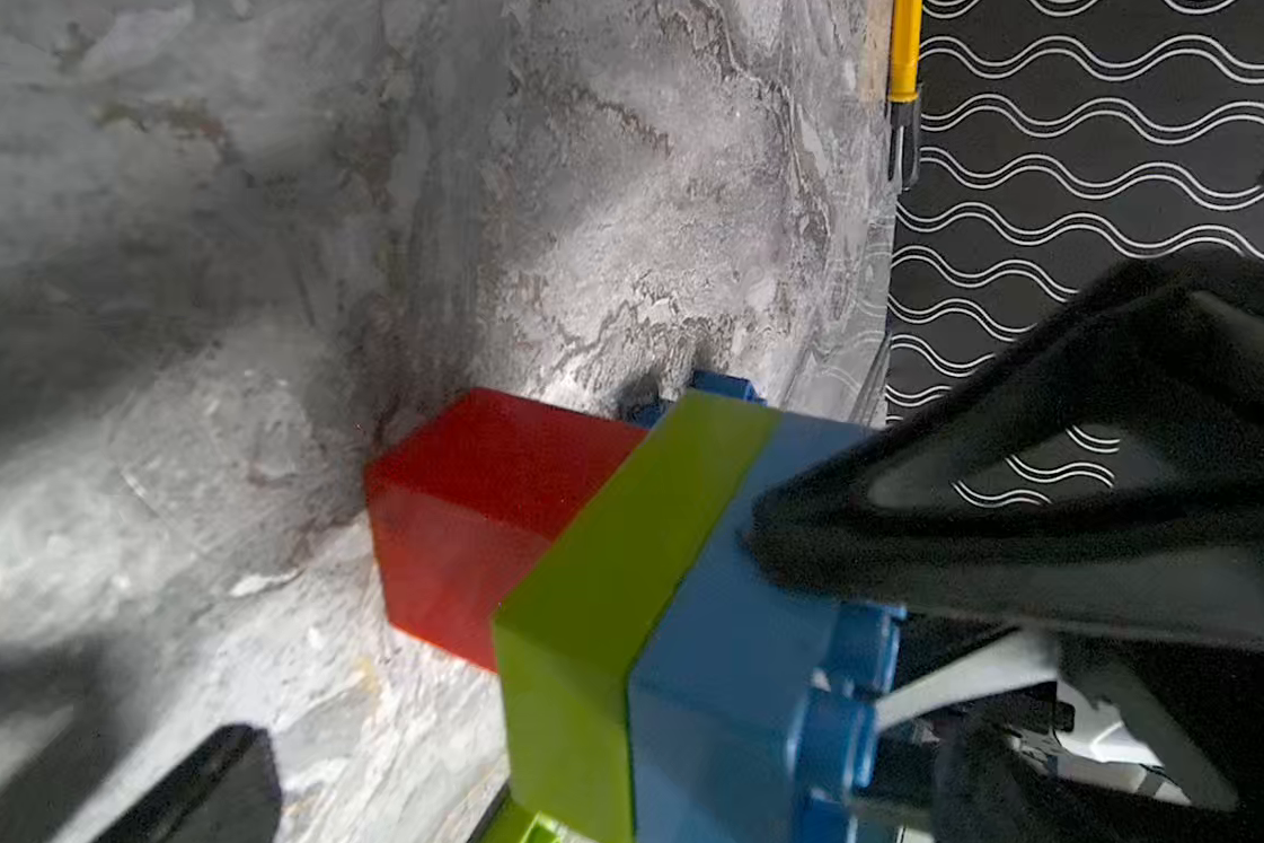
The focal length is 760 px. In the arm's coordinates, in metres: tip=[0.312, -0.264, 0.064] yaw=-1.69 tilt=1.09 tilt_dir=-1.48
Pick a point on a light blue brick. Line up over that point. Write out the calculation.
Light blue brick: pixel (723, 730)
Where the gripper would land: (608, 768)
Offset right in the image ≈ 0.002 m
Offset up in the image ≈ 0.010 m
Image right, in the arm's axes = (cos(yaw), sin(yaw)) = (cos(-1.69), sin(-1.69)) = (-0.119, -0.993)
Image up, in the arm's axes = (-sin(yaw), cos(yaw)) = (0.993, -0.119)
Move = offset right × image right + offset up × image up = 0.002 × (-0.119, -0.993) + 0.010 × (0.993, -0.119) = (0.010, -0.003) m
New position = tip + move = (0.312, -0.264) + (0.010, -0.003) = (0.322, -0.267) m
Distance to move = √(0.010² + (-0.003)²) = 0.010 m
Lined up before the move (within 0.02 m)? 0.010 < 0.02, so yes
